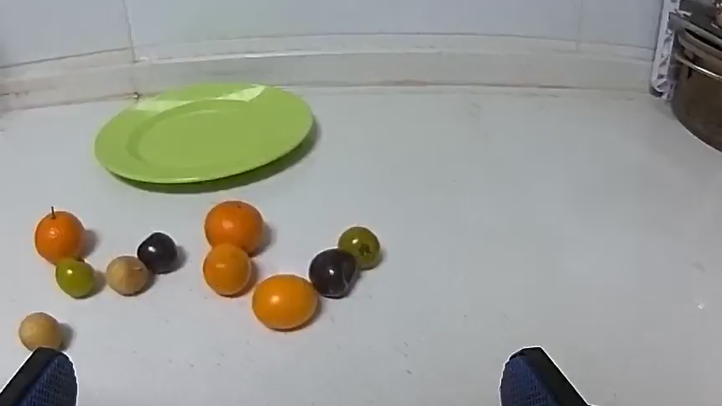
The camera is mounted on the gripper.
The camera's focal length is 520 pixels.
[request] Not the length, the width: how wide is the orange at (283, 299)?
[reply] The width of the orange at (283, 299) is 38mm.
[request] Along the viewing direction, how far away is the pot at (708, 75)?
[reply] The pot at (708, 75) lies at roughly 431mm from the camera.
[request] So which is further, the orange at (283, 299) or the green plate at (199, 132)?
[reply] Between the orange at (283, 299) and the green plate at (199, 132), the more distant from the lens is the green plate.
